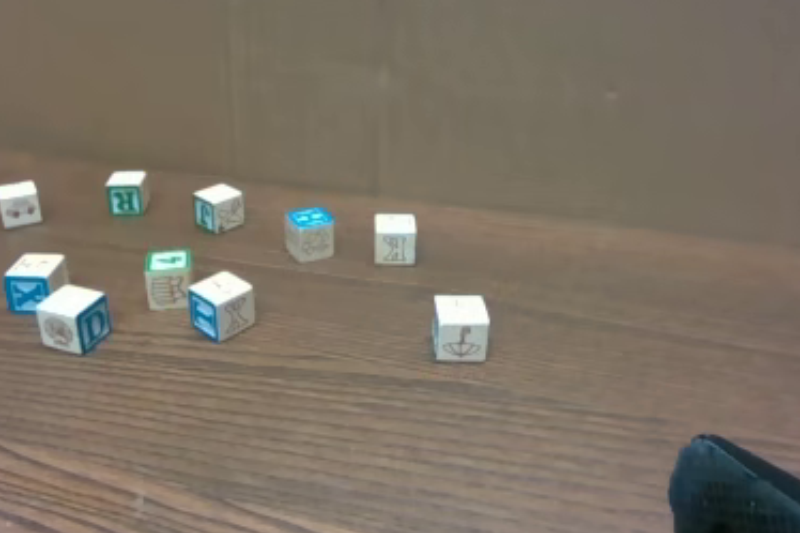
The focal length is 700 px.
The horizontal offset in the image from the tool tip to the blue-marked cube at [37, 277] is 205 mm left.
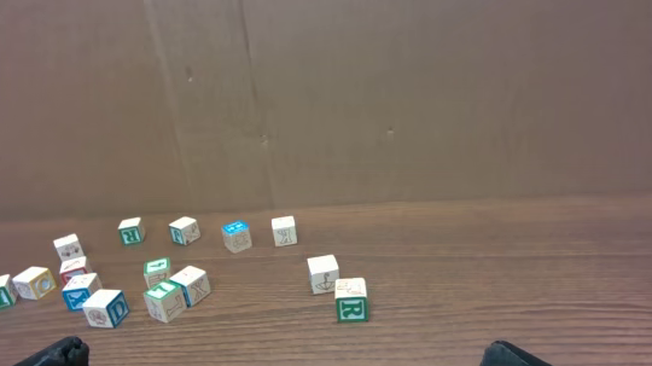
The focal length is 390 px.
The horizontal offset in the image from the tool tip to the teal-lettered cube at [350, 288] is 52 mm right.
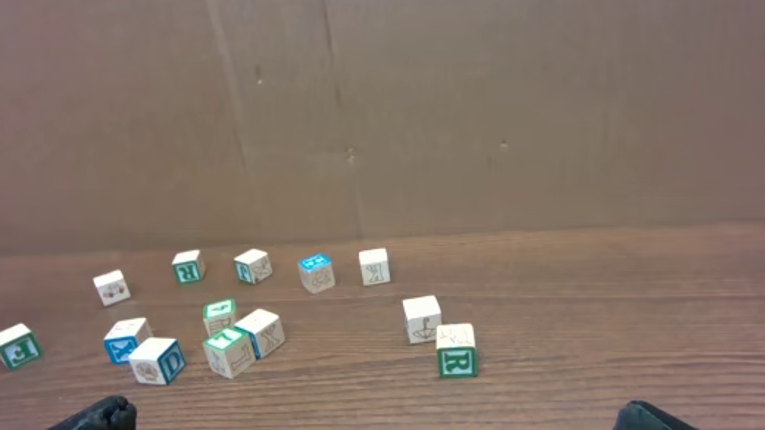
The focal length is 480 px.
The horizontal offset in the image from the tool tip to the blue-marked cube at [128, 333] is 249 mm left.
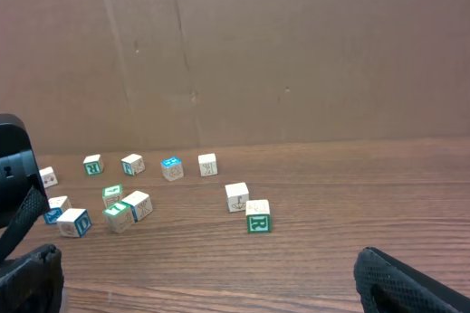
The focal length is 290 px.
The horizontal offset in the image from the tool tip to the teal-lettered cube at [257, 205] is 53 mm right.
